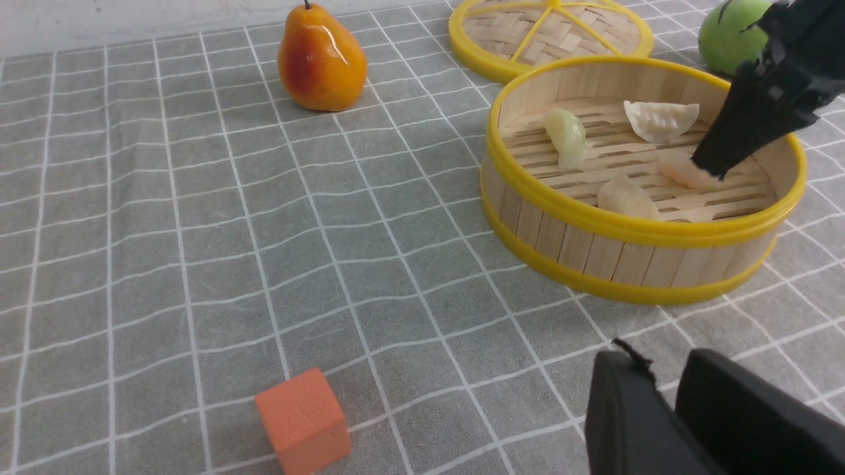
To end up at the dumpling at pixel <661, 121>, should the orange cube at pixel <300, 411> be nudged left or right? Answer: right
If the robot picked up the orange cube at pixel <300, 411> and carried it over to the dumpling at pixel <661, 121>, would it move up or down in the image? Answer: up
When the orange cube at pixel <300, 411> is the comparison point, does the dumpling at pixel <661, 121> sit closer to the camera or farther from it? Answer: farther
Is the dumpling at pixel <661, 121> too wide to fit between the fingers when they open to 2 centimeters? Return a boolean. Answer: True
